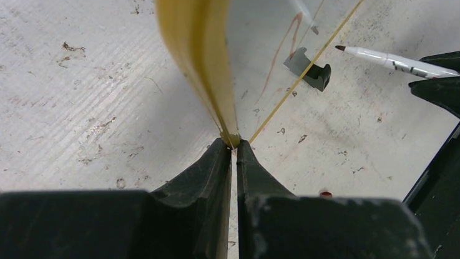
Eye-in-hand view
Are my fingertips within 9cm of the marker near <417, 68>? no
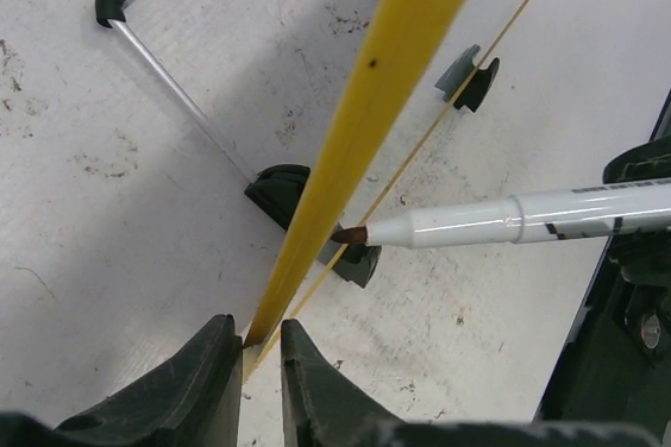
Are my fingertips within 4.1cm of the marker near <665, 203>? no
